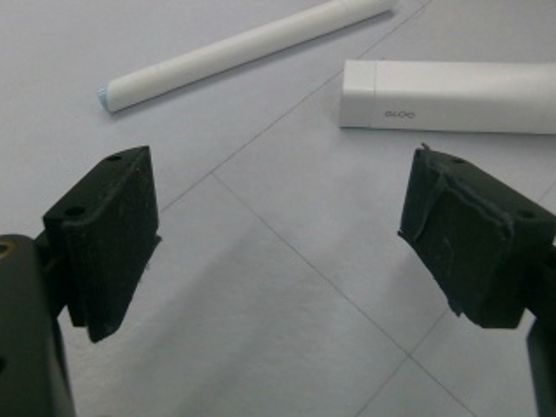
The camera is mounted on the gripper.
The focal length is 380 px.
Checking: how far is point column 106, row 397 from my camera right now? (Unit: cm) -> 10.9 centimeters.
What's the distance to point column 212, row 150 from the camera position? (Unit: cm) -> 15.3 centimeters.
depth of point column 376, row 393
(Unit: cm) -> 10.7 centimeters.
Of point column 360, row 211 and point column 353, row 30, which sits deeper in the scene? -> Point column 353, row 30.
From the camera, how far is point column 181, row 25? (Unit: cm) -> 19.5 centimeters.
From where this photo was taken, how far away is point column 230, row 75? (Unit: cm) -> 17.3 centimeters.
